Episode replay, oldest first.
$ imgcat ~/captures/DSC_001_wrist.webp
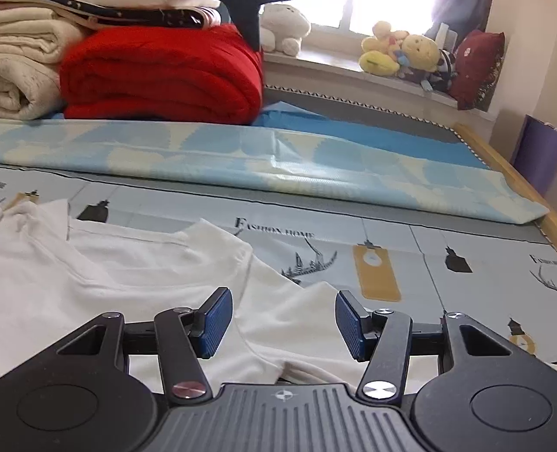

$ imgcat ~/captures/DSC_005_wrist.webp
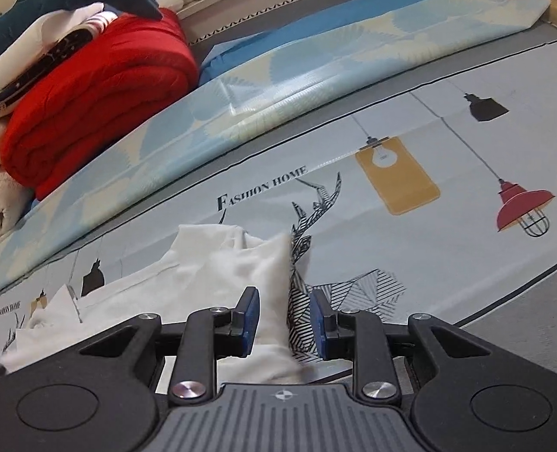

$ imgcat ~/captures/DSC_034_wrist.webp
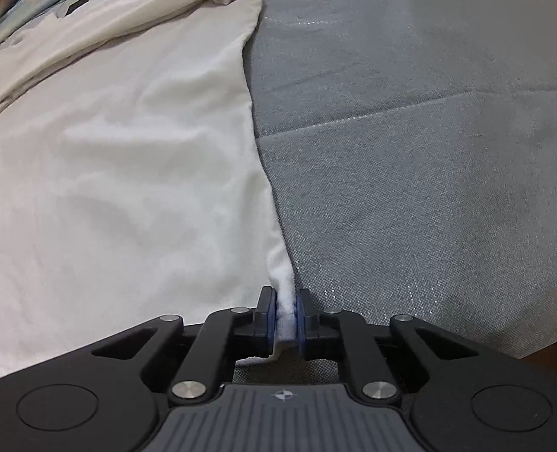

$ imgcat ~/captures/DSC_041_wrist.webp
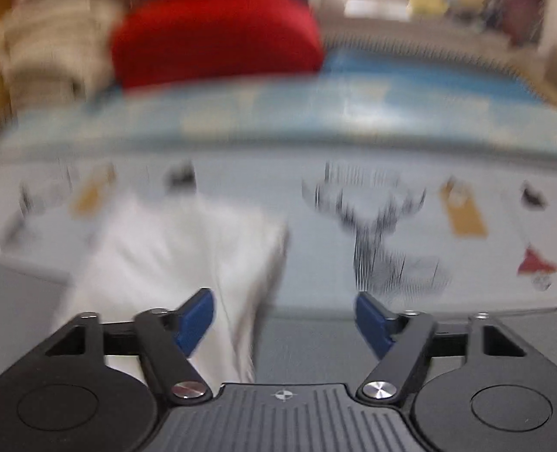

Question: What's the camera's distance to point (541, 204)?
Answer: 43.5 cm.

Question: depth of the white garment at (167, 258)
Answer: 35.6 cm.

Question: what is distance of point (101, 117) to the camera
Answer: 77.6 cm.

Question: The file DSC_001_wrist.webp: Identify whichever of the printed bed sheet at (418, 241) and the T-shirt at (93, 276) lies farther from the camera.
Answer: The printed bed sheet.

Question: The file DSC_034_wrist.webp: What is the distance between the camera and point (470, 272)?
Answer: 16.5 cm.

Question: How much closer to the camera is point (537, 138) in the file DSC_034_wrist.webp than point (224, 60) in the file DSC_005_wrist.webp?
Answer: 55.2 cm.

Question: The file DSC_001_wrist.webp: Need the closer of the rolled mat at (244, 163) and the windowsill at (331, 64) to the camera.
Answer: The rolled mat.

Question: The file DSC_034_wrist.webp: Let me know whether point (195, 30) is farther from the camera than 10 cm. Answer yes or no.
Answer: Yes.

